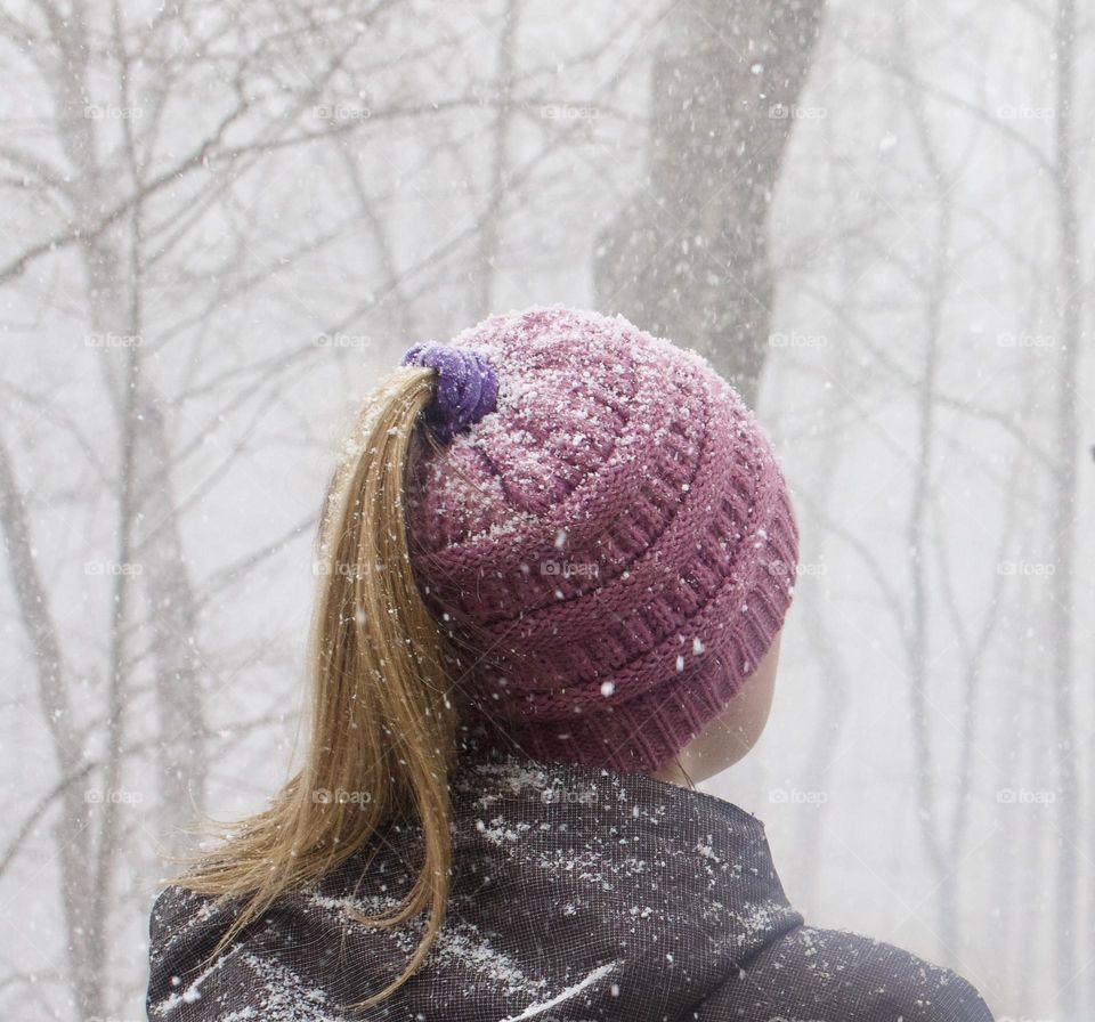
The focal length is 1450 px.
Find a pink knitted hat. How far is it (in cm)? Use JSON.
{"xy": [599, 538], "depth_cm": 73.0}
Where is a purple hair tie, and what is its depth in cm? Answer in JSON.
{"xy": [456, 387], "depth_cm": 72.7}
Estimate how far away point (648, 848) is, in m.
0.701
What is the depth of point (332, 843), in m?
0.745
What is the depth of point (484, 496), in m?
0.717
